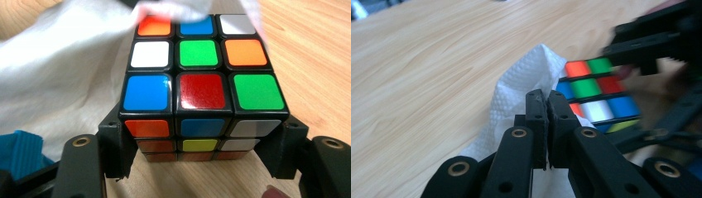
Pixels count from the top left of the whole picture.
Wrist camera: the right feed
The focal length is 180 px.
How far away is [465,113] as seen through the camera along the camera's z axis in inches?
6.94

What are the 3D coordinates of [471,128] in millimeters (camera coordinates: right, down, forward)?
(-51, 27, 168)

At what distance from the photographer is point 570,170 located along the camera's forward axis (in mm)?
75

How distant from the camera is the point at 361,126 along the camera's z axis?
0.546ft

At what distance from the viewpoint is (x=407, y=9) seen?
0.273 m

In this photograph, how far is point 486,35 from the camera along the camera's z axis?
9.55 inches

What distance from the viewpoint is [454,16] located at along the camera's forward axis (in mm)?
265

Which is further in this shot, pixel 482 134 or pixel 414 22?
pixel 414 22

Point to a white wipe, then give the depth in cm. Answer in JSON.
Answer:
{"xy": [525, 85], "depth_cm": 12.7}

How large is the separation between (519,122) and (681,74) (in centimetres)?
18.4

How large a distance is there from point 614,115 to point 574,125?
0.048 metres

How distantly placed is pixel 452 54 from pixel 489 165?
0.630ft

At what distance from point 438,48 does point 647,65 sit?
0.760 ft

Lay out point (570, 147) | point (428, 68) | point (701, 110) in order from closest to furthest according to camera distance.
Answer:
1. point (570, 147)
2. point (701, 110)
3. point (428, 68)

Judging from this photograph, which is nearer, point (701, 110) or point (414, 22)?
point (701, 110)

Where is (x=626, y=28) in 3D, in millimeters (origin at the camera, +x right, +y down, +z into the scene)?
(86, -61, 154)

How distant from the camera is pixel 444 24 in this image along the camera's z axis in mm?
254

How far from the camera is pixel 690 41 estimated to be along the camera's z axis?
12.1 centimetres
